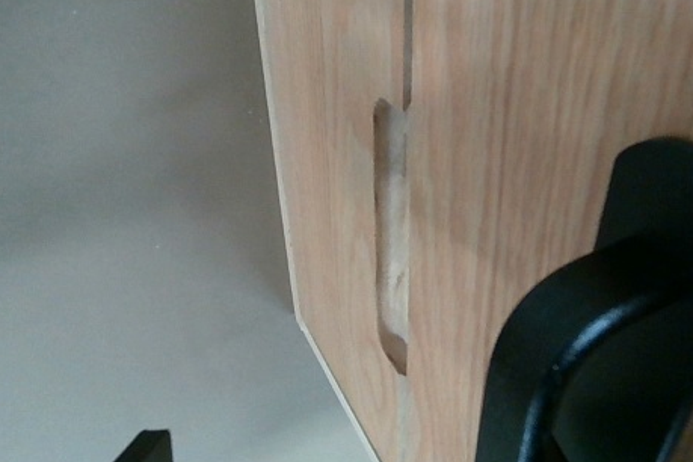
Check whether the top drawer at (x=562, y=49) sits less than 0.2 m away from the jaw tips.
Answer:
Yes
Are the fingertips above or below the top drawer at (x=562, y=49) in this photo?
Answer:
Below
